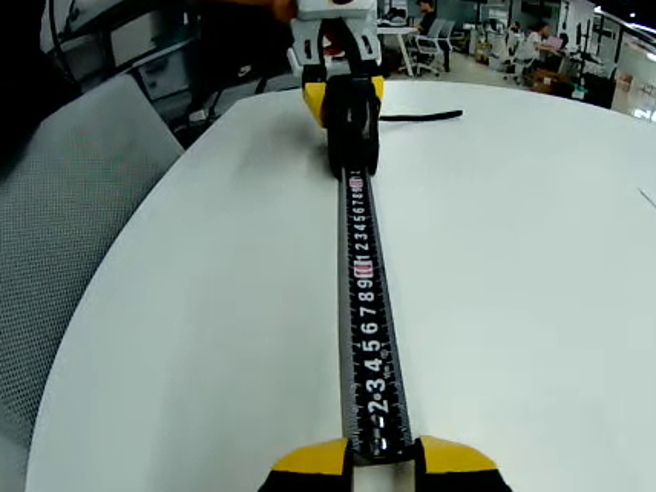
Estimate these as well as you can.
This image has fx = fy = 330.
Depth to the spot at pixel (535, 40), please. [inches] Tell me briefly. Approximately 134.4 in.
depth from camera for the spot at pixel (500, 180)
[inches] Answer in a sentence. That's 10.5 in.
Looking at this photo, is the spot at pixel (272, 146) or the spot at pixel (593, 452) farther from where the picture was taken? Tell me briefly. the spot at pixel (272, 146)
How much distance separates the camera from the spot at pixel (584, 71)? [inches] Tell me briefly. Somewhere near 118.5 in.
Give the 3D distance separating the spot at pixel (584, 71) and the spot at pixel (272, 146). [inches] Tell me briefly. approx 198.8 in
